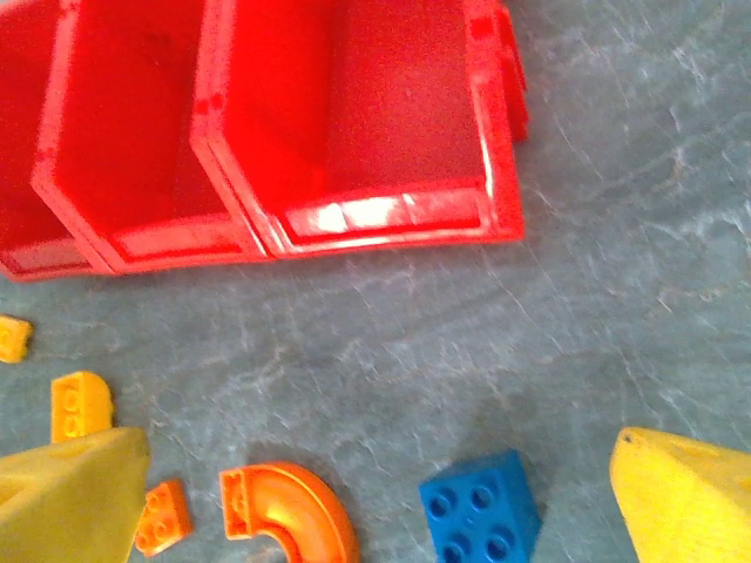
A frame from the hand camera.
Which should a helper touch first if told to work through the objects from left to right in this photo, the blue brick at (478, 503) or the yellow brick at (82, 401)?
The yellow brick
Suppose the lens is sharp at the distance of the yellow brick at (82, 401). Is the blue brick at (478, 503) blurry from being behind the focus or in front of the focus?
In front of the focus
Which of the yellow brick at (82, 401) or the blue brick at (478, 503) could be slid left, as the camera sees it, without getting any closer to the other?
The yellow brick
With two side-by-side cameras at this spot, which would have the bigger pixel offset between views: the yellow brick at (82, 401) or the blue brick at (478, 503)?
The blue brick
